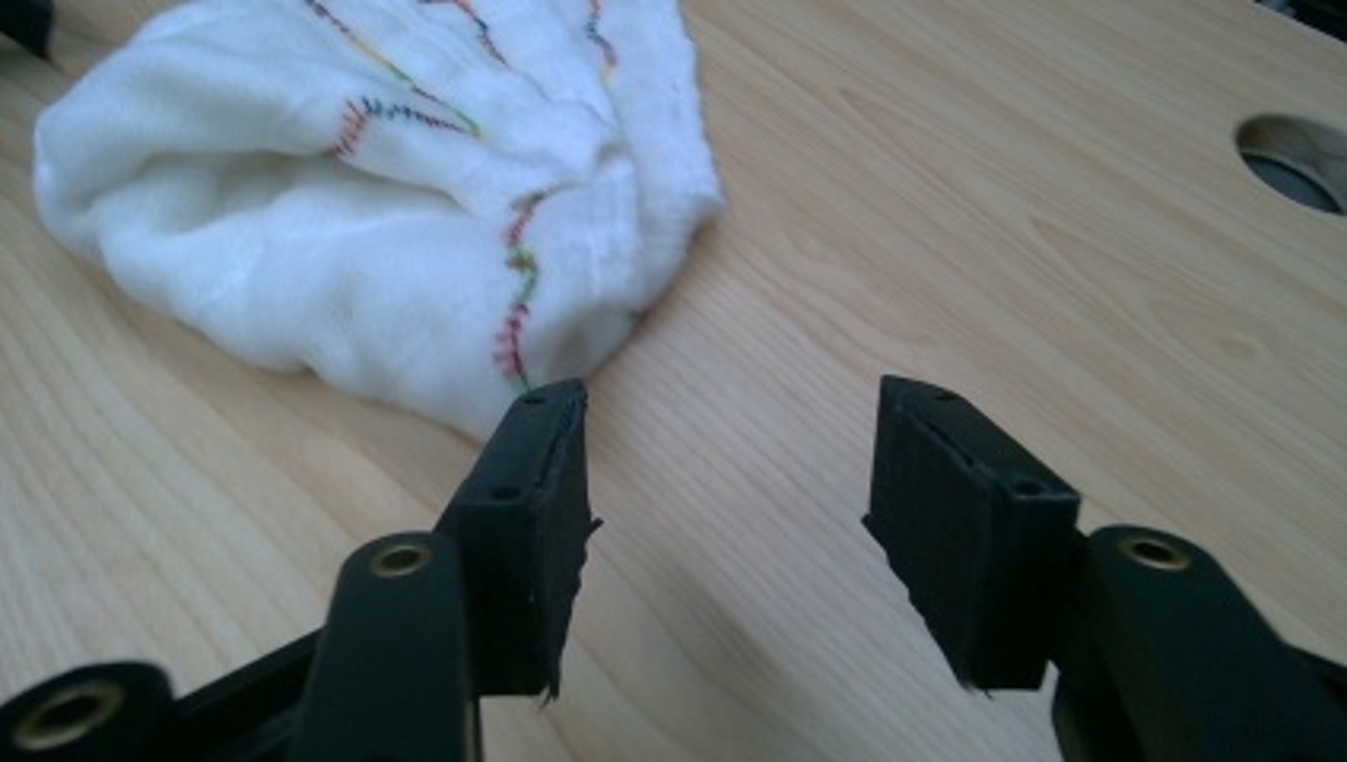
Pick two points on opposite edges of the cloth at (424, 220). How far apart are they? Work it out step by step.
True size ≈ 15.6 cm
Edges: (46, 220), (706, 220)
Size in the image = 706 - 46 = 660 px
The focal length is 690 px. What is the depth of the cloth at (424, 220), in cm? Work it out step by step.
Distance from the camera = focal length × true size / size in the image = 690 × 15.6 / 660 = 16.3 cm
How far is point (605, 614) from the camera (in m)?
0.137
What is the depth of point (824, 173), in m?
0.208
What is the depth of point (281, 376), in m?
0.160
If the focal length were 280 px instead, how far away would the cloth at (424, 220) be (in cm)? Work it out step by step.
Distance from the camera = focal length × true size / size in the image = 280 × 15.6 / 660 = 6.6 cm
